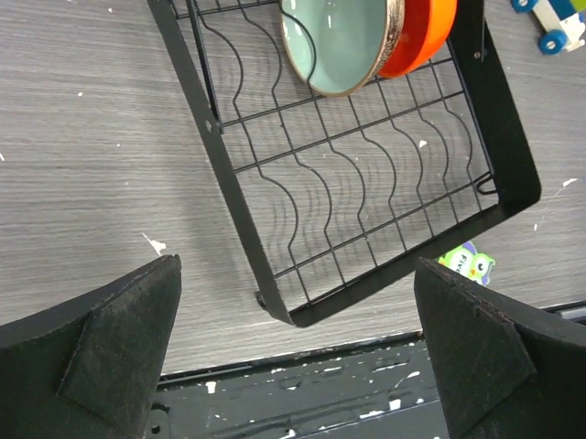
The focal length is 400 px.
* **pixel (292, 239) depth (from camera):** 13 inches.
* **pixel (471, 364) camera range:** 4 inches.
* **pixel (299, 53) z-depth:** 14 inches.
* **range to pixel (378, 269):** 14 inches.
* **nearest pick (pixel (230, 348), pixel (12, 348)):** Pixel (12, 348).
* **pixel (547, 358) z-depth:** 3 inches.
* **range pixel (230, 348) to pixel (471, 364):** 10 inches.
